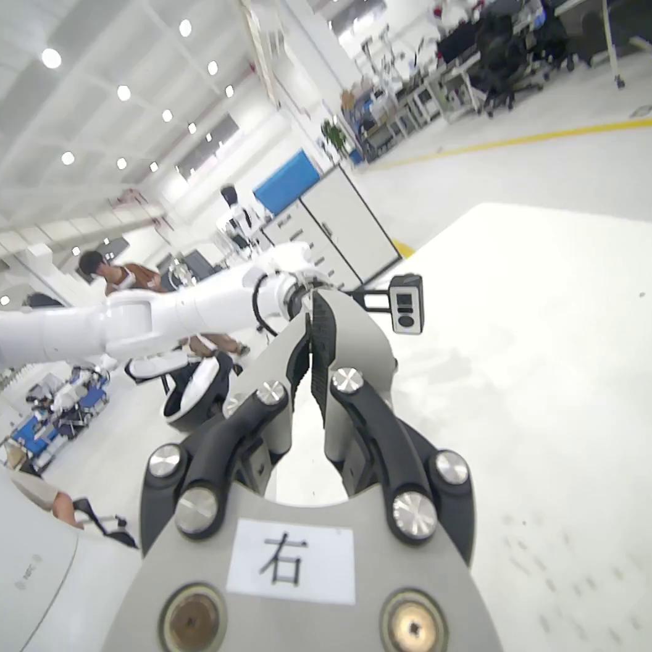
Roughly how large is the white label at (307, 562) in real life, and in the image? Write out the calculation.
Actual size ≈ 2.3 cm
Opposite edges: (232, 556), (354, 567)
Apparent size = √((354 − 232)² + (567 − 556)²) = 122 px
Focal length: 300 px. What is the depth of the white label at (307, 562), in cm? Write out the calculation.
Distance from the camera = focal length × actual size ÷ apparent size = 300 × 2.3 ÷ 122 = 5.7 cm
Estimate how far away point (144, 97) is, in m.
4.558
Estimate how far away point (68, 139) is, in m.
4.071
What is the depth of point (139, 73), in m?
4.051
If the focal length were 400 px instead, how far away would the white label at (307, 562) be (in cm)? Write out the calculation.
Distance from the camera = focal length × actual size ÷ apparent size = 400 × 2.3 ÷ 122 = 7.5 cm
